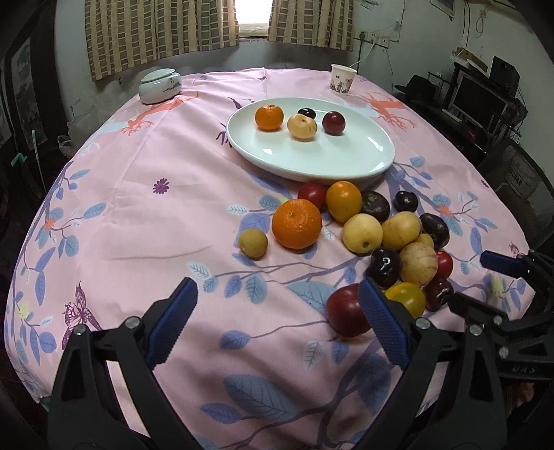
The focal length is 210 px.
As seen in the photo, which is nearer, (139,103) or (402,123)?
(402,123)

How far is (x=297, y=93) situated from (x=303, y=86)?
0.272 ft

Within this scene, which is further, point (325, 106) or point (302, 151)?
point (325, 106)

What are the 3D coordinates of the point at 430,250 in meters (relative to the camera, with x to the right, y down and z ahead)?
(0.139, 0.027, 0.155)

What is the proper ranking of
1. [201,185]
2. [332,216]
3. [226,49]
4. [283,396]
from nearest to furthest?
[283,396], [332,216], [201,185], [226,49]

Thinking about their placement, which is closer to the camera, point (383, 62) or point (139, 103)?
point (139, 103)

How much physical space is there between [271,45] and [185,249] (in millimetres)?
1229

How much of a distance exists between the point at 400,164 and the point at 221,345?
344mm

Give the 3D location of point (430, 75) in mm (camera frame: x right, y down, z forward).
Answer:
(1079, -1014, 933)

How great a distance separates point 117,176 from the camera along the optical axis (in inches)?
10.20

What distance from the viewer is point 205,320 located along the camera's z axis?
14.7 centimetres

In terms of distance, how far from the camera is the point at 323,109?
36.8 centimetres

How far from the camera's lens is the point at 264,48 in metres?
0.906

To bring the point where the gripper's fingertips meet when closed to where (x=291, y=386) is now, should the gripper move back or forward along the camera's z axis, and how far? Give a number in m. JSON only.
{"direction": "back", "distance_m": 0.023}

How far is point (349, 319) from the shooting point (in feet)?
0.420

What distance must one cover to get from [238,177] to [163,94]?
453mm

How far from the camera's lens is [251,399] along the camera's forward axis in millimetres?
101

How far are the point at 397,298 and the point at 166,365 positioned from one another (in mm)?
181

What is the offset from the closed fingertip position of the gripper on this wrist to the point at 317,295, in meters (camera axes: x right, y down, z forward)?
(0.033, 0.028, 0.035)

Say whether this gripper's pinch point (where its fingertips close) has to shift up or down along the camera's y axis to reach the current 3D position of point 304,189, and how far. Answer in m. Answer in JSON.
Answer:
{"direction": "up", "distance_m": 0.066}

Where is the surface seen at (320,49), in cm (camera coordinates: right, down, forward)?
(25.5, -99.2, 92.6)

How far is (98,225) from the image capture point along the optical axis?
199mm

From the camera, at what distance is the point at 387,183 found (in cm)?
26.4

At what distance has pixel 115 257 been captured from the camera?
0.176m

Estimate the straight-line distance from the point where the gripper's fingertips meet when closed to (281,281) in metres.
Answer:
0.047

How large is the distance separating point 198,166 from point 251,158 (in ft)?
0.292

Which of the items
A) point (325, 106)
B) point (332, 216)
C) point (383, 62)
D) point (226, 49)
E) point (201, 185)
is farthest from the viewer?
point (383, 62)
